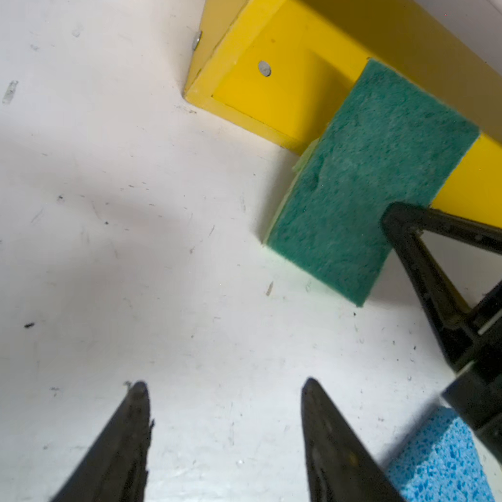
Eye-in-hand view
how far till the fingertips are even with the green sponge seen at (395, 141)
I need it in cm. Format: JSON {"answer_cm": 11.7}
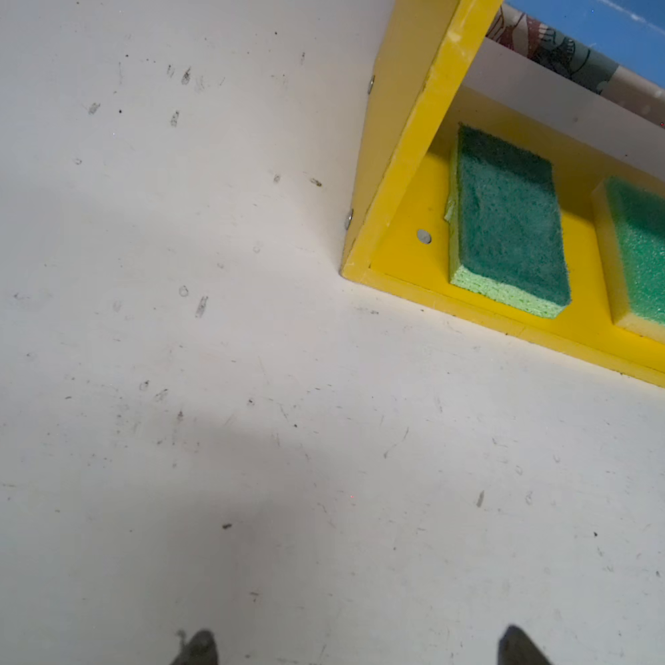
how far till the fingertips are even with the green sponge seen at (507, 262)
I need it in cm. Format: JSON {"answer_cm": 18.9}
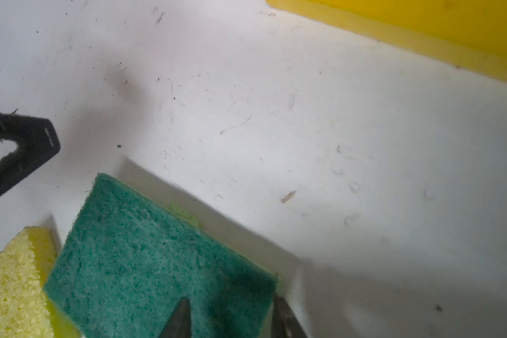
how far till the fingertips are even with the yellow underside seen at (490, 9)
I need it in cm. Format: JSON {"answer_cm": 5.5}
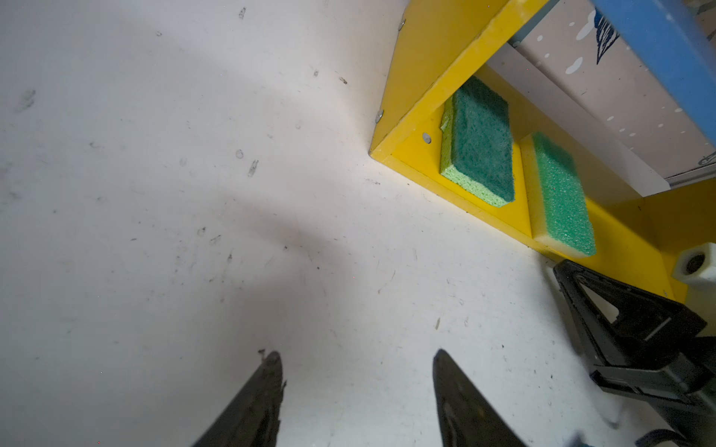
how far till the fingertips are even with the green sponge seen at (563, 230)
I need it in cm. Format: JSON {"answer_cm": 14.3}
